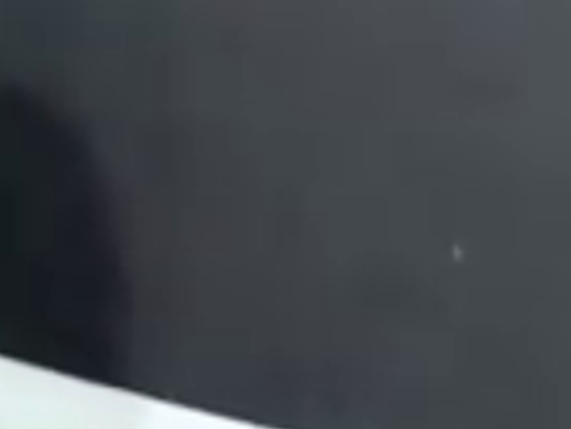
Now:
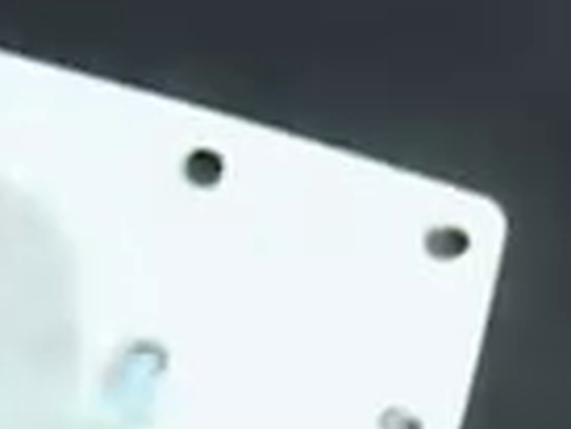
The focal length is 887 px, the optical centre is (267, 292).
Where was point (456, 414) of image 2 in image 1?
out of view
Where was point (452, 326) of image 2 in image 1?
out of view
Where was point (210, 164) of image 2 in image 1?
out of view
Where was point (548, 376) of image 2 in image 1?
out of view
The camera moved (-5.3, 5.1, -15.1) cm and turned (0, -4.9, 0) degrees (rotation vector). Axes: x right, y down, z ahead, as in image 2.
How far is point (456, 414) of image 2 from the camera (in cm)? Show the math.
Same point in image 1: out of view, so can't triangulate
Depth by eye ≈ 27.0 cm
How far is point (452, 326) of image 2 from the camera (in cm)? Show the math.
Same point in image 1: out of view, so can't triangulate
Depth by eye ≈ 27.2 cm
